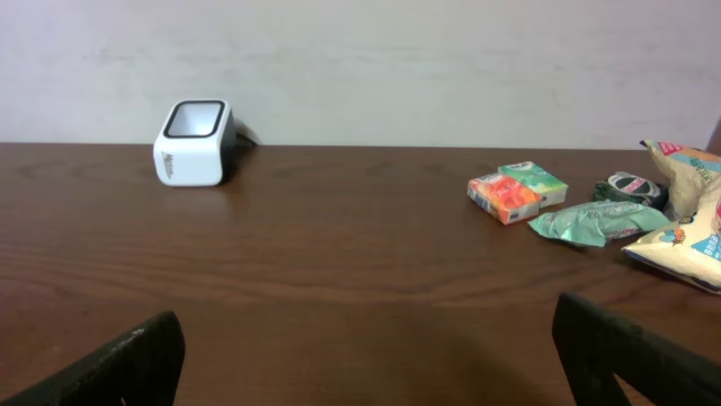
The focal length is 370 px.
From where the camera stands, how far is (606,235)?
364mm

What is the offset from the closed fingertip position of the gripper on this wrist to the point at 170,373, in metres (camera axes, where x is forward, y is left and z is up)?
(-0.006, 0.046, -0.007)

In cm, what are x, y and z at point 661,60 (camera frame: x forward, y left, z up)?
(52.4, -44.1, 20.4)

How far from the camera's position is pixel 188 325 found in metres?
0.30

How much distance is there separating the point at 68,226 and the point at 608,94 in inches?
29.59

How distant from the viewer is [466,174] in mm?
524

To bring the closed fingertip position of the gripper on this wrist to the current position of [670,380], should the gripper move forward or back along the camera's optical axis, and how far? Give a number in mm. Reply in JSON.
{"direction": "back", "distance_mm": 35}

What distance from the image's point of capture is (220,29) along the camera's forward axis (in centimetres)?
51.5

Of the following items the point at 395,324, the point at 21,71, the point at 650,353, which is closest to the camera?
the point at 650,353

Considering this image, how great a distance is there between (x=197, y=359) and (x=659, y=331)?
36.5cm

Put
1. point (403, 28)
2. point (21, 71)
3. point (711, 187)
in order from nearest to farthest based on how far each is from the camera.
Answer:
point (711, 187) < point (403, 28) < point (21, 71)

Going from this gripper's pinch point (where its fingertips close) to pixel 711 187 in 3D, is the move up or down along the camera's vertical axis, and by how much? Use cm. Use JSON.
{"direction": "up", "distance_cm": 4.8}

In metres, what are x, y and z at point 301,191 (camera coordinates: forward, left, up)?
(0.484, 0.074, 0.014)

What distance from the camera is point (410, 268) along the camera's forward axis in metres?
0.36

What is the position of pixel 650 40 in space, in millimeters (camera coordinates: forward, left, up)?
(511, -414, 227)

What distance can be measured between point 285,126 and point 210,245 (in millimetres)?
264

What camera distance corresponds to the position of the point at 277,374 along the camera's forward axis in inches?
10.35

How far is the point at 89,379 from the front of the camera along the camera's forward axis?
64 mm

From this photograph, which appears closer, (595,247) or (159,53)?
(595,247)

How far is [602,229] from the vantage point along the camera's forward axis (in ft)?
1.17

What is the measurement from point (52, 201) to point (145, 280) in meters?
0.24

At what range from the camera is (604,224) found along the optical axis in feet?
1.19

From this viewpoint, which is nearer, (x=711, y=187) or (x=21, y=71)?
(x=711, y=187)

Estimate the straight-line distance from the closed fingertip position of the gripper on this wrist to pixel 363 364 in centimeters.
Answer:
19.5

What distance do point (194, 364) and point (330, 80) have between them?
418 millimetres

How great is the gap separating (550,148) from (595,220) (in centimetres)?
27.8
